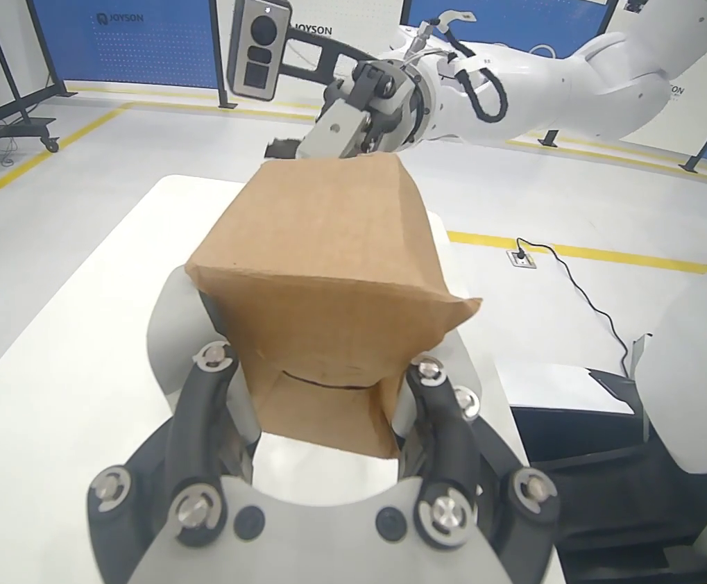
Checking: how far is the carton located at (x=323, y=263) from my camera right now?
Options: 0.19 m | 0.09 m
0.09 m

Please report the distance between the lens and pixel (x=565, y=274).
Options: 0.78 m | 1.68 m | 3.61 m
1.68 m

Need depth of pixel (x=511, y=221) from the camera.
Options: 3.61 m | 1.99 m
1.99 m

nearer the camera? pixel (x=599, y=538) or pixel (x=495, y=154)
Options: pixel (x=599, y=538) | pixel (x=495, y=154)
pixel (x=599, y=538)

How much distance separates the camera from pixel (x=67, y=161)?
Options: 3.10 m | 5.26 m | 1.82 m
1.82 m

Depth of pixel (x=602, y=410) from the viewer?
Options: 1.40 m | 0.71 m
0.71 m

